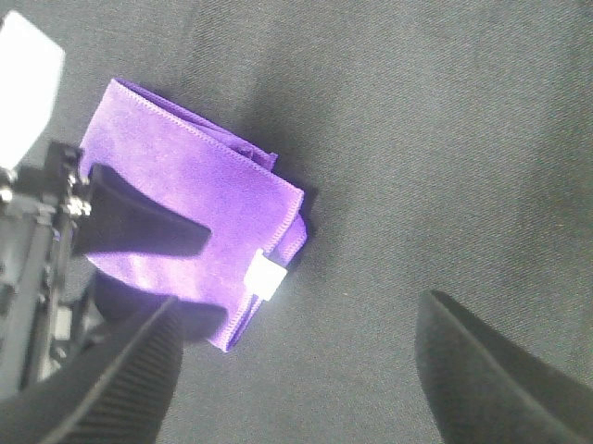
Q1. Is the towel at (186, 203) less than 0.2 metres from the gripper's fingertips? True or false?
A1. false

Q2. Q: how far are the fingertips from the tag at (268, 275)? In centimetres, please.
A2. 21.3 centimetres

